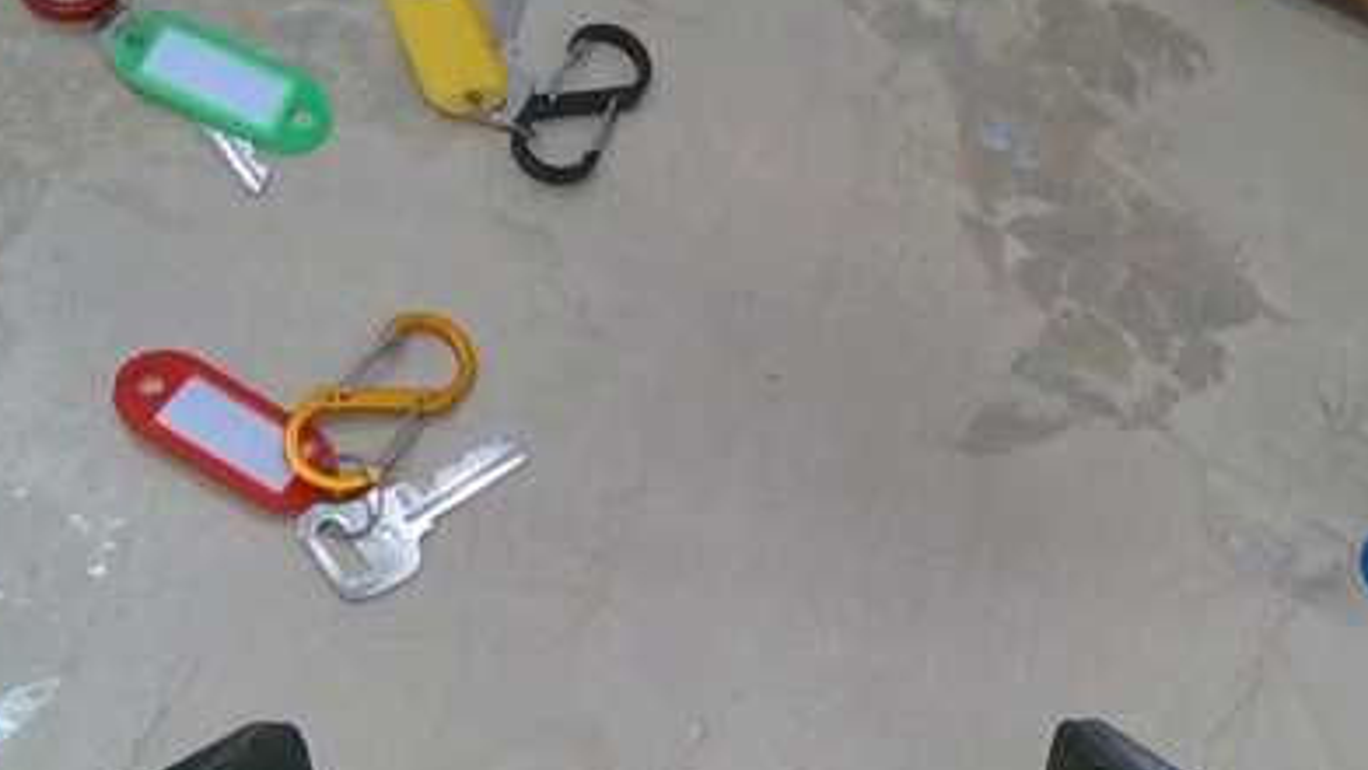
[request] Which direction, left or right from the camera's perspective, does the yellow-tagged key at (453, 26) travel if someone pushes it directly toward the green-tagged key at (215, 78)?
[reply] left
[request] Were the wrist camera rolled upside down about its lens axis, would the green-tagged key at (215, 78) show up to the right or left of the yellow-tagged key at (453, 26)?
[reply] right
